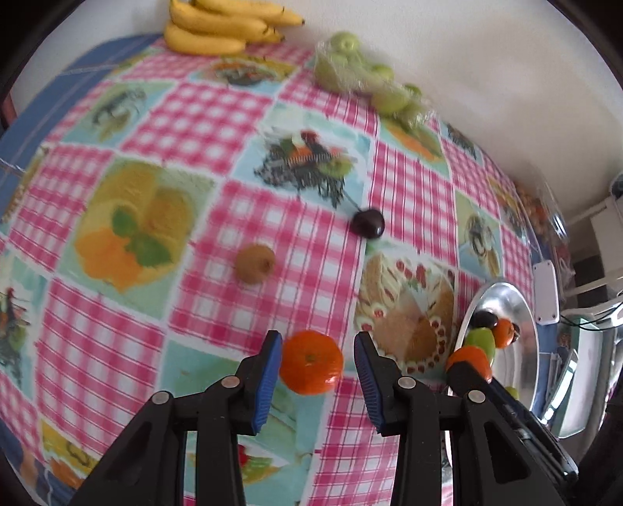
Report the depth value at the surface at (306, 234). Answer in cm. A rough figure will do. 18
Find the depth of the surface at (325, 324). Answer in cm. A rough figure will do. 17
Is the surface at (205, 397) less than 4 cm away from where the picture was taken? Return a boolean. False
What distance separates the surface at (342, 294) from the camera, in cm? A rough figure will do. 18
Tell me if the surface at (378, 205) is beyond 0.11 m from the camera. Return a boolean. True
